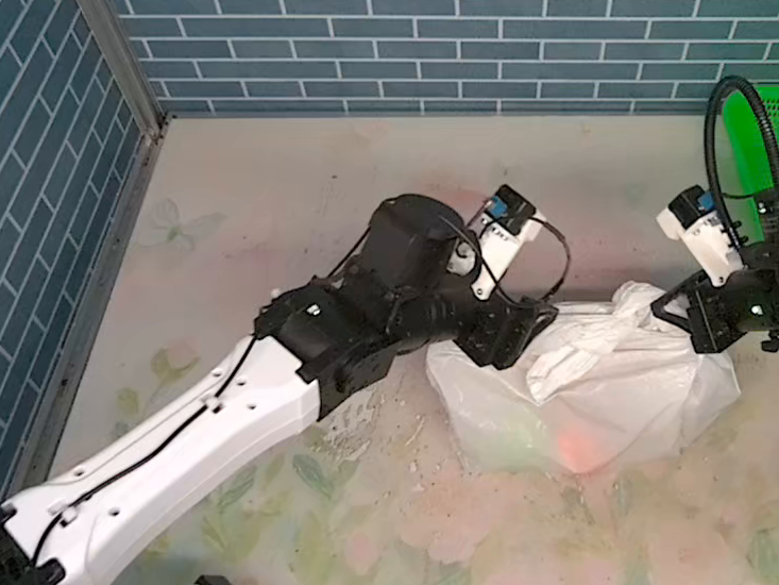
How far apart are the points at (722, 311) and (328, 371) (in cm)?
37.8
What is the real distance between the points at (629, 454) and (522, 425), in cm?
11.9
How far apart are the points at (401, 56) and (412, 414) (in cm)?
53.9
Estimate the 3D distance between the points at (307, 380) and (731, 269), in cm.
41.5
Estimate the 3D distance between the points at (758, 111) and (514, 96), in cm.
67.0
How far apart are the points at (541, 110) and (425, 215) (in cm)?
70.8
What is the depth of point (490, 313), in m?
0.67
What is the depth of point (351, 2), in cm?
111.7
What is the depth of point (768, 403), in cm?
94.1
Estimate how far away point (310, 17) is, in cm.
114.0
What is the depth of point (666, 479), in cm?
87.9
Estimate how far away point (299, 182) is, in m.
1.16
